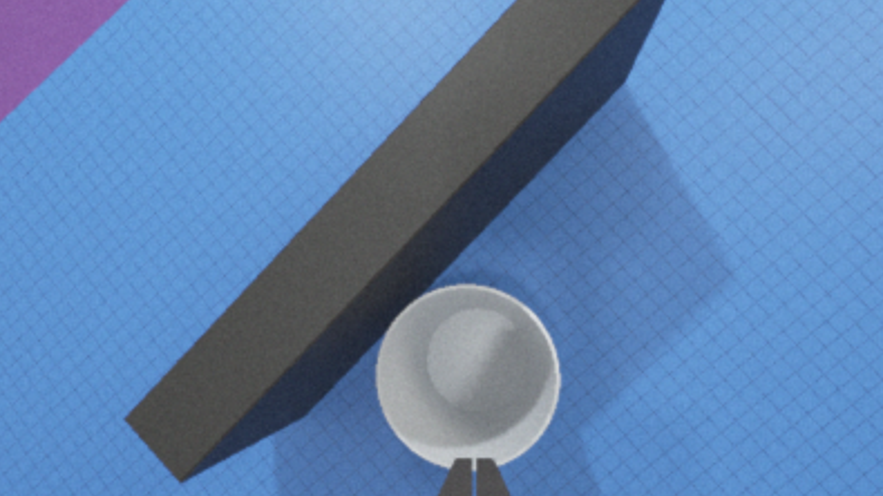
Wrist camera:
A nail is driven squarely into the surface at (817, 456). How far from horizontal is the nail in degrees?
~90 degrees
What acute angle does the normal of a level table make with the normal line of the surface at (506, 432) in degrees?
~82 degrees
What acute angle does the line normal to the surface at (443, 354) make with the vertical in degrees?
~0 degrees
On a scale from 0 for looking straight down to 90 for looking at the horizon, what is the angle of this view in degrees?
~10 degrees
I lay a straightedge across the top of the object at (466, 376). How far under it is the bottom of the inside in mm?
~63 mm
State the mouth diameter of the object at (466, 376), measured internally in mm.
~70 mm
